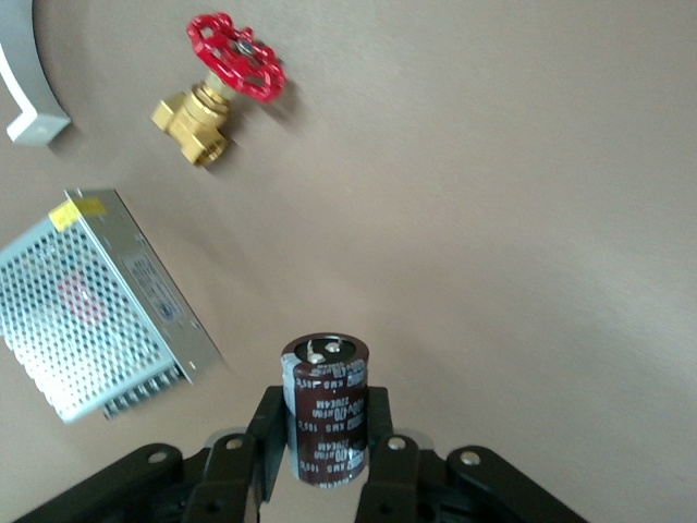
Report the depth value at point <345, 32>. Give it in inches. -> ~9.0 in
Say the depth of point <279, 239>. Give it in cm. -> ~25.9 cm
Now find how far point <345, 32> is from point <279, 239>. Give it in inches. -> ~4.8 in
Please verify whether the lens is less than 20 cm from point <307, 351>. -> yes
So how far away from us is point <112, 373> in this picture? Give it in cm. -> ~26.0 cm
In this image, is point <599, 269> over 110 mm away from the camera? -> yes
